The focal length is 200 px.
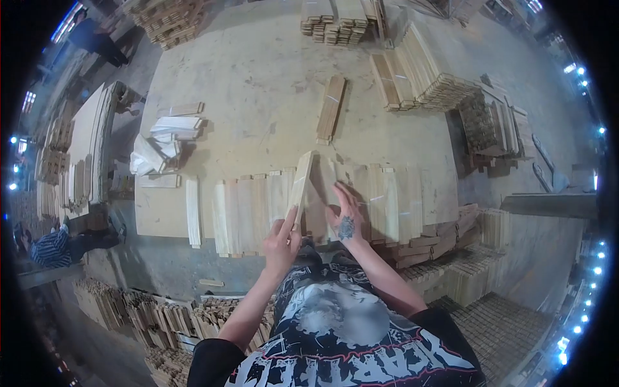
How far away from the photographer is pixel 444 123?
57.2 cm

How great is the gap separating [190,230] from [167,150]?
10.85 inches

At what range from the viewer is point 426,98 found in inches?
18.67

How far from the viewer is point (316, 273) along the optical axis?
1.798 feet

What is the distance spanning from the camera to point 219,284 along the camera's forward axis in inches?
54.92

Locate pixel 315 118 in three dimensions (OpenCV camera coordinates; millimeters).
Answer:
(23, -246, 583)

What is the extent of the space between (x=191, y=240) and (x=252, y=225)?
0.229 m

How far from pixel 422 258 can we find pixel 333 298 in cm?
98.9

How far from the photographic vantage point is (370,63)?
57.1 centimetres

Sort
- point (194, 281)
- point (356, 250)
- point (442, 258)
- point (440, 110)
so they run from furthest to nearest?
point (194, 281)
point (442, 258)
point (440, 110)
point (356, 250)

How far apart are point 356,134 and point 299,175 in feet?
0.740

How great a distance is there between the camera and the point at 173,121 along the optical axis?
0.561m

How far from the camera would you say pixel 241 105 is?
0.579m

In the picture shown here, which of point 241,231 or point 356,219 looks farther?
point 241,231

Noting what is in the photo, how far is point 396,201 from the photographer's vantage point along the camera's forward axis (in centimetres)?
56.3

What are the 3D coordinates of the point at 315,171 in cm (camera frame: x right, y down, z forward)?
(2.0, -7.5, 57.3)

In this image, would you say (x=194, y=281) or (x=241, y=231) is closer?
(x=241, y=231)

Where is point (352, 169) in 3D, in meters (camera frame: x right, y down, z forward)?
(0.129, -0.083, 0.574)

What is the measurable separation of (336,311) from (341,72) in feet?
2.265

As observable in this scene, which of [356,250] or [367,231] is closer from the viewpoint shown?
[356,250]

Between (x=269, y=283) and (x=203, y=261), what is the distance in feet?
4.222

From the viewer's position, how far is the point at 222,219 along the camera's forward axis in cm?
57.1

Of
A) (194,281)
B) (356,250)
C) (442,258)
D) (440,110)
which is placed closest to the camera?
(356,250)
